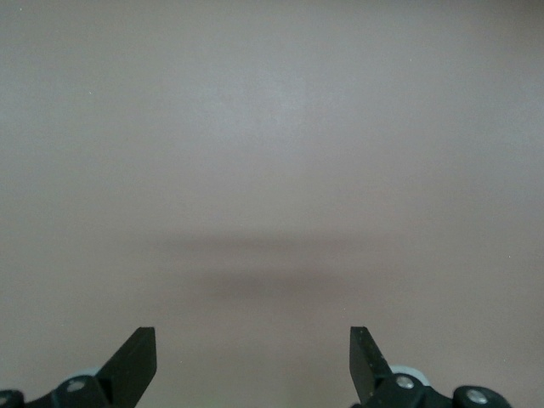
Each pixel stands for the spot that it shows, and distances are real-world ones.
Input: Give me the direct distance from point (328, 257) to point (16, 157).
Output: Around 23.7 inches.
Input: Could you estimate how far point (17, 272) is from the camera?
Output: Somewhere near 24.5 inches.
Input: Say how far point (36, 75) is from point (391, 194).
Output: That's roughly 26.3 inches.
Input: I'd like the distance from the camera to point (414, 338).
Output: 26.0 inches from the camera.
Input: Can you tell how far point (328, 257) is from the camera?
Output: About 24.9 inches.
Input: distance from camera to point (16, 157)?
Output: Maybe 23.3 inches.
Input: Along the viewing direction, how far away is point (36, 75)?
Output: Roughly 22.5 inches from the viewpoint.
Input: Could you tell me how far apart point (414, 338) and point (17, 272) really are?
Output: About 31.0 inches.
